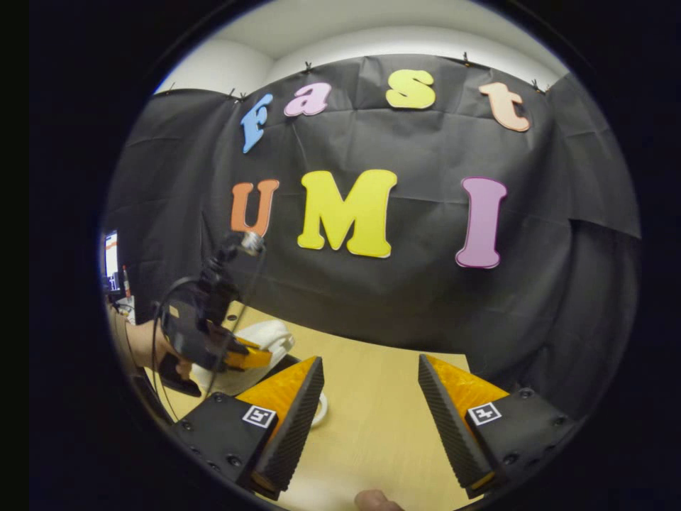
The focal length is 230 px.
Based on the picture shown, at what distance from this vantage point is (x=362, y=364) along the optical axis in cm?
68.3

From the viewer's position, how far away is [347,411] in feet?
1.525

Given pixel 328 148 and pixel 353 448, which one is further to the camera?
pixel 328 148

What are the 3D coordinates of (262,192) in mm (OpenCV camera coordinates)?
(-319, -295, 890)

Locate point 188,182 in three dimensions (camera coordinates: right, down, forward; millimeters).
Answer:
(-816, -457, 991)

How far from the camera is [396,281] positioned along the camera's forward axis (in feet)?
2.314

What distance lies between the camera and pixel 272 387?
3.90 inches

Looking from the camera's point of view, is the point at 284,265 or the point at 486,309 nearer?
the point at 486,309

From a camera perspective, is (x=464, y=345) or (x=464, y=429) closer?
(x=464, y=429)

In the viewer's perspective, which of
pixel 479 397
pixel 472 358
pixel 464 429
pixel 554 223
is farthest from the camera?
pixel 472 358

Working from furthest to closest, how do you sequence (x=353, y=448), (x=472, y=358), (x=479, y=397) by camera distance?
(x=472, y=358)
(x=353, y=448)
(x=479, y=397)

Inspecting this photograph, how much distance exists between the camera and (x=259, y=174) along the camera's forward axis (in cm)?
89.5

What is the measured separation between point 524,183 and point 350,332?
2.821ft

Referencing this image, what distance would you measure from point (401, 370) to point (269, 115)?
4.188 ft

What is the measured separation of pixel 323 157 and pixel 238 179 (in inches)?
16.85

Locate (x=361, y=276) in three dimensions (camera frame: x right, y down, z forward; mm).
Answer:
(68, 75, 753)

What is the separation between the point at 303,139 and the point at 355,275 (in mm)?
637

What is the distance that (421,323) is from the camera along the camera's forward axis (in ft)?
2.367

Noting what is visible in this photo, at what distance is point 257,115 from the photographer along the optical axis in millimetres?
862

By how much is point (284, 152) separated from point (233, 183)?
0.293 metres

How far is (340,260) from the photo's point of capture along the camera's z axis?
78.4 cm

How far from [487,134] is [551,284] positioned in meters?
0.631

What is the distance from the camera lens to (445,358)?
696 mm
